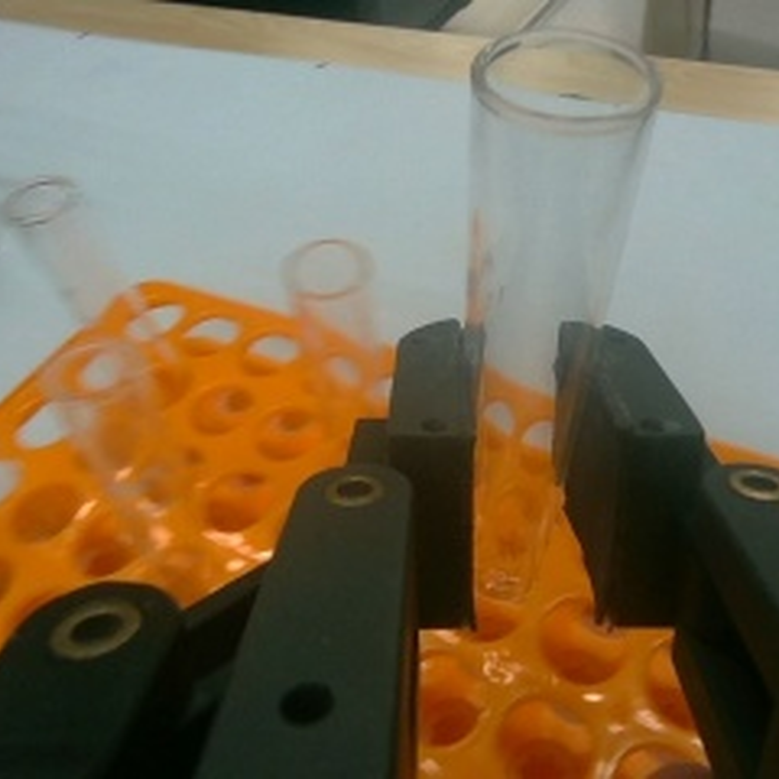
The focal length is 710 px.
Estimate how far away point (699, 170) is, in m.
0.330
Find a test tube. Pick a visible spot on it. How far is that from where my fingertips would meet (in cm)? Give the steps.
Where the fingertips would meet: at (519, 430), depth ≈ 11.2 cm
Test tube: at (329, 267), depth ≈ 12.7 cm
Ahead = object depth − fingertip depth = 12.7 − 11.2 = 1.5 cm
Right of the fingertips ≈ -3.3 cm
Down from the fingertips ≈ -2.8 cm
Straight-line distance = √(ahead² + right² + down²) = √(1.5² + (-3.3)² + (-2.8)²) = 4.6 cm
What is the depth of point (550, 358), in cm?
7.9
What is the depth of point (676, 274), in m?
0.285
